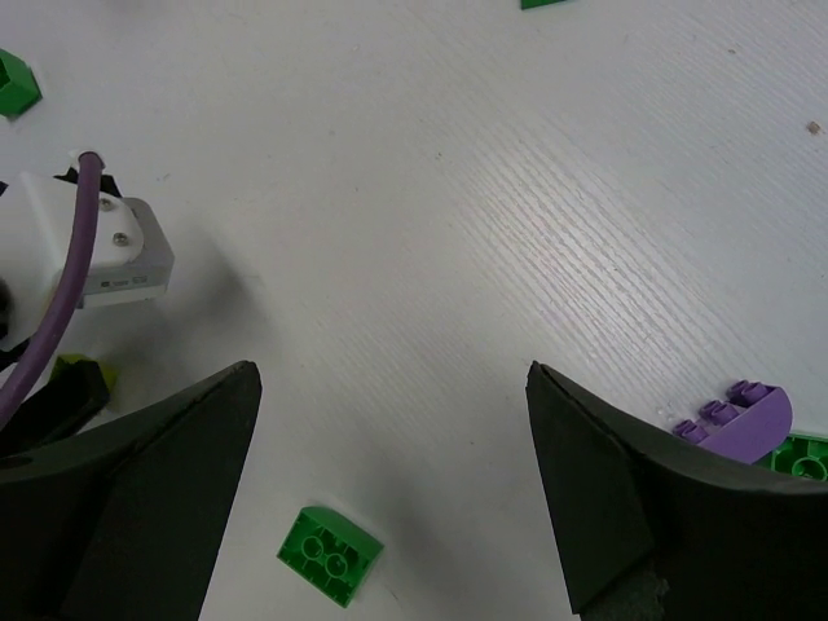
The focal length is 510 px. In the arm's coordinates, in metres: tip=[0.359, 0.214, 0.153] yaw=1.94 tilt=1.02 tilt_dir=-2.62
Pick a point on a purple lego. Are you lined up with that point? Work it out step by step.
Purple lego: pixel (745, 427)
Going straight down, the gripper lands at: (463, 375)
Gap right in the picture ≈ 0.127 m
Gap up in the picture ≈ -0.023 m
Picture right, in the arm's axes = (cos(yaw), sin(yaw)) = (cos(1.94), sin(1.94)) = (-0.361, 0.933)
Picture up, in the arm's axes = (-sin(yaw), cos(yaw)) = (-0.933, -0.361)
Move = gap right × picture right + gap up × picture up = 0.127 × (-0.361, 0.933) + (-0.023) × (-0.933, -0.361) = (-0.024, 0.127) m
Target = tip + move = (0.359, 0.214) + (-0.024, 0.127) = (0.335, 0.341) m
Distance to move = √((-0.024)² + 0.127²) = 0.129 m
Lined up (within 0.02 m)? 0.129 ≥ 0.02, so no
